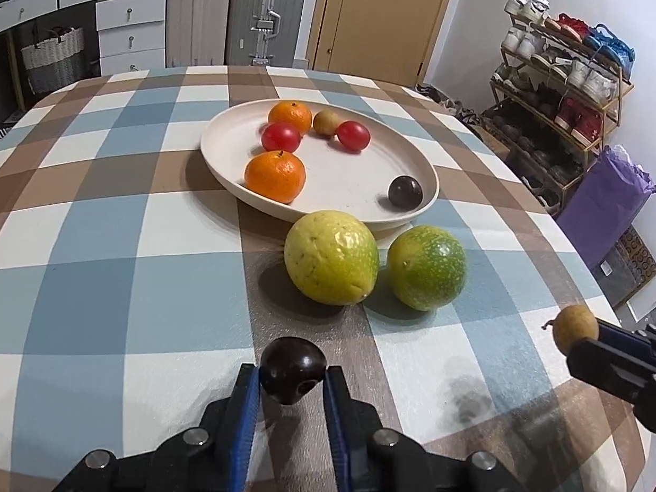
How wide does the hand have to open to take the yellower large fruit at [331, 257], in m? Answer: 0.047 meters
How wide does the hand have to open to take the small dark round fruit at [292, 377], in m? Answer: 0.026 meters
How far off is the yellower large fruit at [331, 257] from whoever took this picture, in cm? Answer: 14.9 centimeters
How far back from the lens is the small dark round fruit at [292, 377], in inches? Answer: 4.6 inches
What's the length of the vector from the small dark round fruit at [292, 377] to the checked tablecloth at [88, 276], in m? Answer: 0.140 meters
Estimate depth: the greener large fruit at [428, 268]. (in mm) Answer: 157 millimeters
